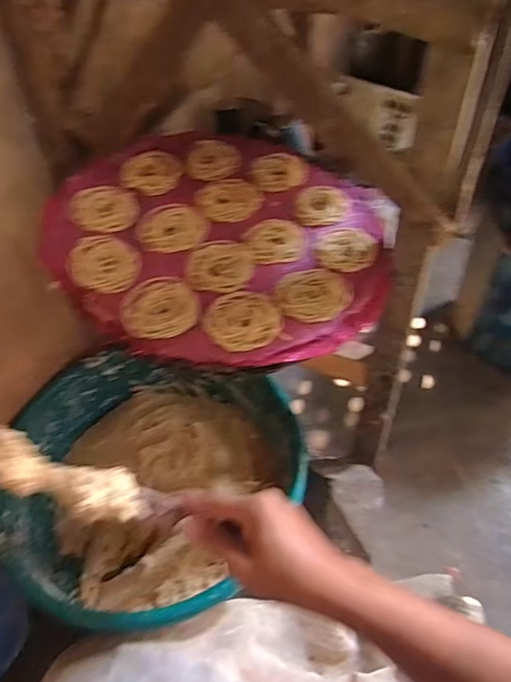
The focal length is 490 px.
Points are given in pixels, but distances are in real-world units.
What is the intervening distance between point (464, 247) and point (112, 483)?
2.991 ft

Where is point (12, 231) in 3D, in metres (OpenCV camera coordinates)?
(-0.323, -0.146, 0.647)

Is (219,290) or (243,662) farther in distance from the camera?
(243,662)

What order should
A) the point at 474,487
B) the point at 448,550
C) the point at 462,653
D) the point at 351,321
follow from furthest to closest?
1. the point at 474,487
2. the point at 448,550
3. the point at 351,321
4. the point at 462,653

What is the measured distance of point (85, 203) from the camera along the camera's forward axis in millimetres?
543

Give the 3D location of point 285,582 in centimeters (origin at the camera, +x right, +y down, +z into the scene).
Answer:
(2.2, 17.6, 35.6)

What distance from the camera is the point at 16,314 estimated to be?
0.68m

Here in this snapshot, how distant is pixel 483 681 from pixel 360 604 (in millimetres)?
96

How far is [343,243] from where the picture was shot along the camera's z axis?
54.1cm

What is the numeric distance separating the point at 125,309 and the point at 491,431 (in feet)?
2.35

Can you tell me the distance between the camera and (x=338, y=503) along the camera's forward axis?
2.203 ft

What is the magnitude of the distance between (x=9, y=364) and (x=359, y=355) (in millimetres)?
489

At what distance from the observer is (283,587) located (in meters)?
0.35

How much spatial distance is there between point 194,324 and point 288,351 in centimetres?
9.2

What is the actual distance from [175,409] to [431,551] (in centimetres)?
45.5

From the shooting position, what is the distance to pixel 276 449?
0.76 m

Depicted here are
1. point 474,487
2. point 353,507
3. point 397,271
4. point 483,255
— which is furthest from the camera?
point 483,255

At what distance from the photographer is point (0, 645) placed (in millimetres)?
715

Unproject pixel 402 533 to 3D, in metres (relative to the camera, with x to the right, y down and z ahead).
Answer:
(0.225, 0.296, 0.754)

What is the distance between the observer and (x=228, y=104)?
0.76 meters

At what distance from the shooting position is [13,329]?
68.3cm

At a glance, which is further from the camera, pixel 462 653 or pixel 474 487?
pixel 474 487
